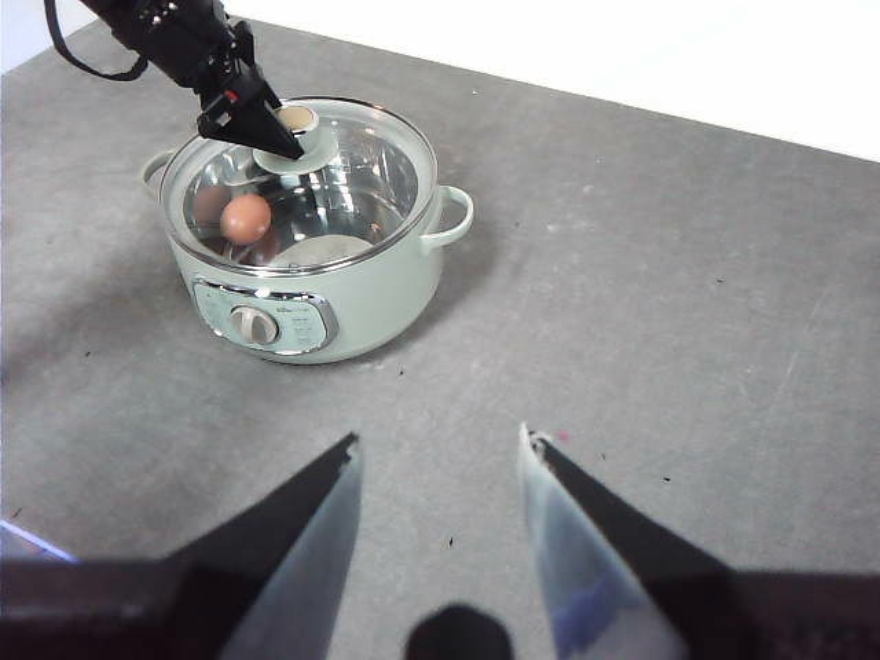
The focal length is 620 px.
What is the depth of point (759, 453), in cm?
52.1
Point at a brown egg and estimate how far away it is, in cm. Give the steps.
Pixel: (245, 217)
Endpoints: (246, 194), (246, 245)
Size in pixels = 245 - 194 = 51 px
Actual size: about 4.8 cm
Distance = focal length * actual size / size in pixels = 620 * 4.8 / 51 = 58.4 cm
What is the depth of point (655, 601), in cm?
7.2
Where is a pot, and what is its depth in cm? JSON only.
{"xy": [371, 310], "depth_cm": 52.2}
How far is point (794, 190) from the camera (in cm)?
72.5
